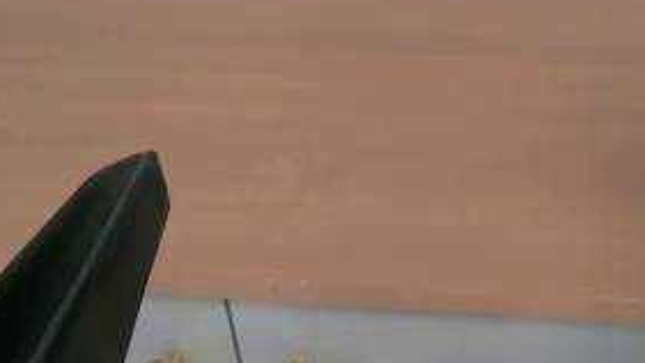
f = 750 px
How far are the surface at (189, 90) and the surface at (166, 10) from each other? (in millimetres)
Around 136 millimetres.
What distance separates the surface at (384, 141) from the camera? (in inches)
Around 19.0 inches.
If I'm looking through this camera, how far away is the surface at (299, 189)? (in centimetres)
Around 44.8 centimetres.
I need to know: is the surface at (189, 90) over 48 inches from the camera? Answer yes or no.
No.
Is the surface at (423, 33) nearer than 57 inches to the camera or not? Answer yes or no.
Yes.
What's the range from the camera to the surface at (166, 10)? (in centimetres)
Around 64.4 centimetres.
